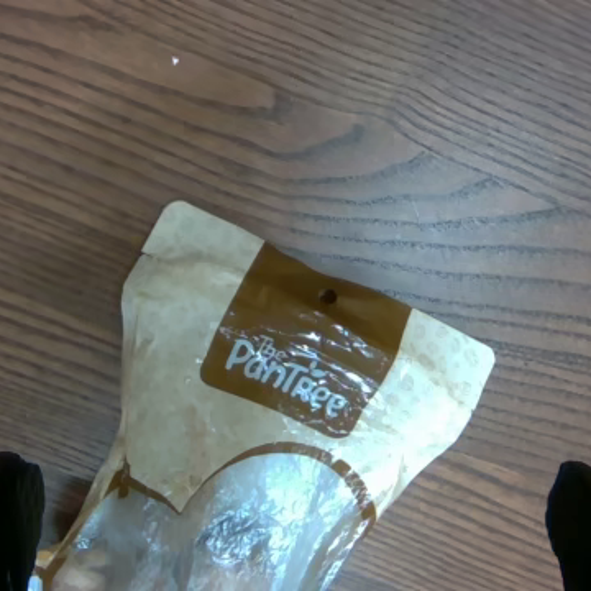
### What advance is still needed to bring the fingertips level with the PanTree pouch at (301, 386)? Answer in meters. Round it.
0.11 meters or so.

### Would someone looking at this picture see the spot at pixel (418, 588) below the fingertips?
Yes.

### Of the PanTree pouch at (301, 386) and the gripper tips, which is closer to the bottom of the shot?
The gripper tips are nearer the bottom of the shot than the PanTree pouch at (301, 386).

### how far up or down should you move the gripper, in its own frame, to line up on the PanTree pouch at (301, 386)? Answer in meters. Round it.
It's 0.06 meters down.

